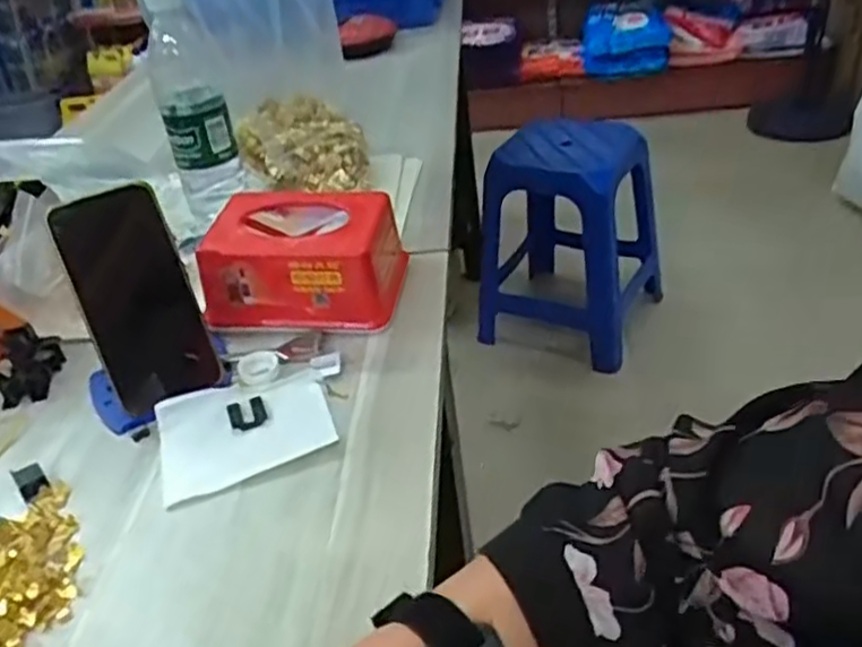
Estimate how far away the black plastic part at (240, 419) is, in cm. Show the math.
Endpoints: (229, 420), (266, 410)
Physical size ≈ 2.8 cm
Size in the image = √((266 − 229)² + (420 − 410)²) = 38 px
Focal length ≈ 770 px
Depth = focal length × physical size ÷ size in the image = 770 × 2.8 ÷ 38 = 56.7 cm
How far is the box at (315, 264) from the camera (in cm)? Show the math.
Endpoints: (196, 261), (408, 261)
Physical size ≈ 17.7 cm
Size in the image = 408 − 196 = 212 px
Depth = focal length × physical size ÷ size in the image = 770 × 17.7 ÷ 212 = 64.3 cm
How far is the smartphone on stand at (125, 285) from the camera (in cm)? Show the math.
Endpoints: (97, 193), (175, 396)
Physical size ≈ 15.8 cm
Size in the image = √((175 − 97)² + (396 − 193)²) = 217 px
Depth = focal length × physical size ÷ size in the image = 770 × 15.8 ÷ 217 = 56.1 cm
